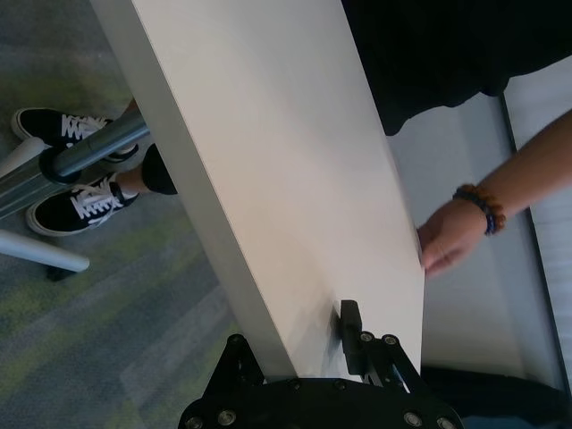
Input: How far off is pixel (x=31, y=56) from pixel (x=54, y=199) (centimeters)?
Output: 35.5 centimeters
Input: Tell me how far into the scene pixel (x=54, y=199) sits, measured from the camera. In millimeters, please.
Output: 771 millimeters
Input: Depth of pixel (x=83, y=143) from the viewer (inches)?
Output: 15.0 inches
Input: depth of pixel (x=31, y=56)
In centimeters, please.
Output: 82.3 centimeters
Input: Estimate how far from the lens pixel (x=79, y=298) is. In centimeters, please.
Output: 79.7 centimeters
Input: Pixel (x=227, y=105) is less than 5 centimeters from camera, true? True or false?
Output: False
